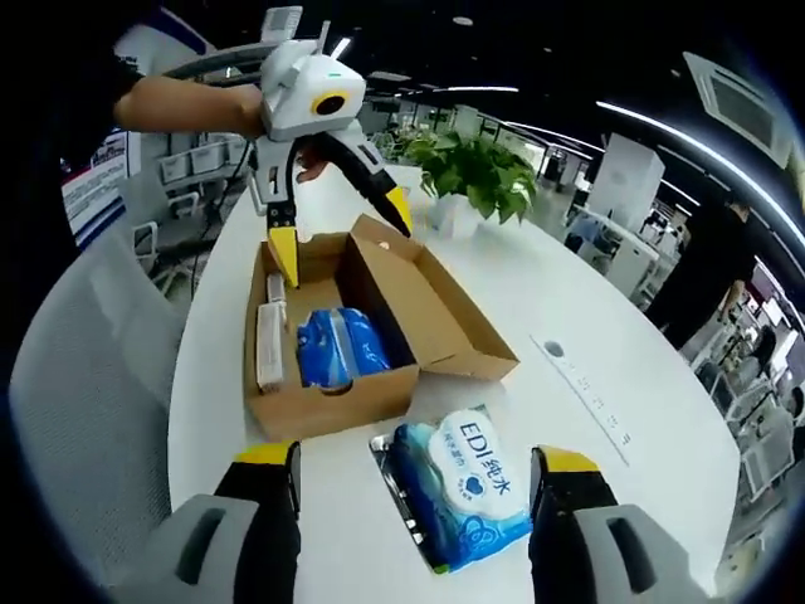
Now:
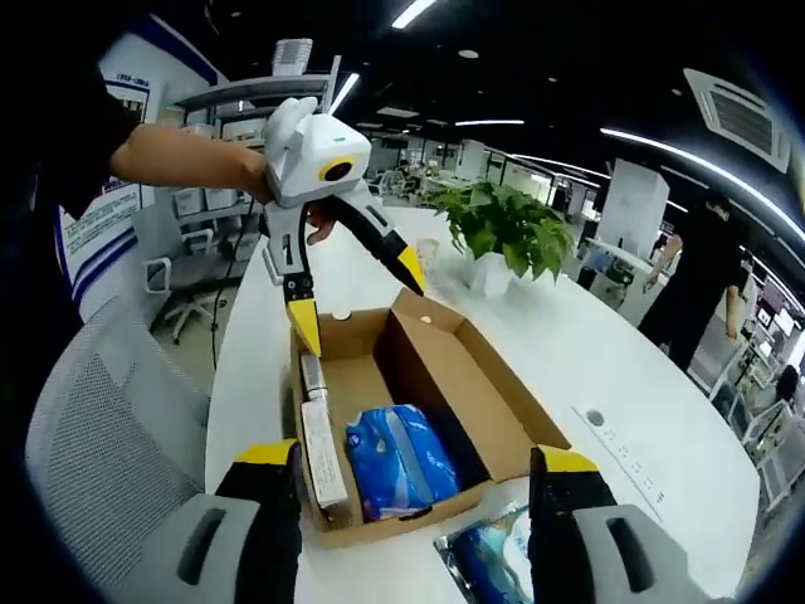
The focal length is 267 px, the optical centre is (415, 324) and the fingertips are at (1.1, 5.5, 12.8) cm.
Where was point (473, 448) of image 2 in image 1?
[406, 343]
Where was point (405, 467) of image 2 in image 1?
[339, 354]
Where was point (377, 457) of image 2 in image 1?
[319, 349]
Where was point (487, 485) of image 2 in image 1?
[411, 370]
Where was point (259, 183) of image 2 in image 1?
[253, 122]
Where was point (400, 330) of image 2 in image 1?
[357, 252]
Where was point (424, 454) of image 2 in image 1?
[360, 346]
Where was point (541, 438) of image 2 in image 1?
[486, 349]
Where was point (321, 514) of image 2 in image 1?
[257, 389]
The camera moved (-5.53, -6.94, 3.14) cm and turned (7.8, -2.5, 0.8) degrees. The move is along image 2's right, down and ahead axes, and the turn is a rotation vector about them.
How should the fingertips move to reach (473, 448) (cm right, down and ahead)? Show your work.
In image 1: (406, 343)
Lens distortion: too large to triangulate
Depth by eye ≈ 23.0 cm
Right of the camera ≈ 5.6 cm
Down from the camera ≈ 11.9 cm
Offset = (right, down, depth) - fingertips = (5.6, 11.9, 23.0) - (1.1, 5.5, 12.8) = (4.5, 6.4, 10.2) cm
Would closing now pinch that exact spot? no
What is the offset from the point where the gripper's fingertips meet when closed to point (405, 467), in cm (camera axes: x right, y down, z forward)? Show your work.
In image 1: (339, 354)
Lens distortion: too large to triangulate
Depth by eye ≈ 22.9 cm
Right of the camera ≈ -0.9 cm
Down from the camera ≈ 13.8 cm
Offset = (right, down, depth) - fingertips = (-0.9, 13.8, 22.9) - (1.1, 5.5, 12.8) = (-2.0, 8.3, 10.1) cm
Would closing now pinch that exact spot? no
